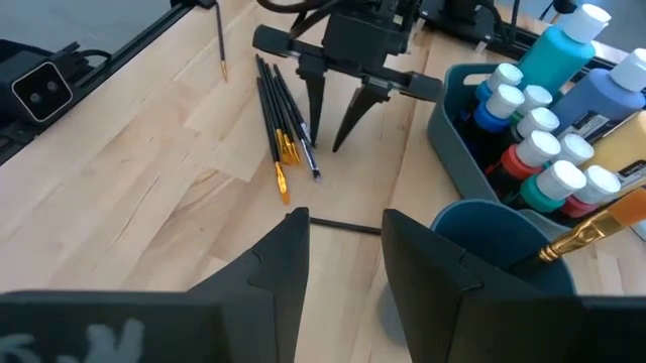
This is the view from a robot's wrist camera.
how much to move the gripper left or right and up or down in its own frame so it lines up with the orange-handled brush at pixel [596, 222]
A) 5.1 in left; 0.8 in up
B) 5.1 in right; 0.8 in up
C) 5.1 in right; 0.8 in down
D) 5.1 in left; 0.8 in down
C
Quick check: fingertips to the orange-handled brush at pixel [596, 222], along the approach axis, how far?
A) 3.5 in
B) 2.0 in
B
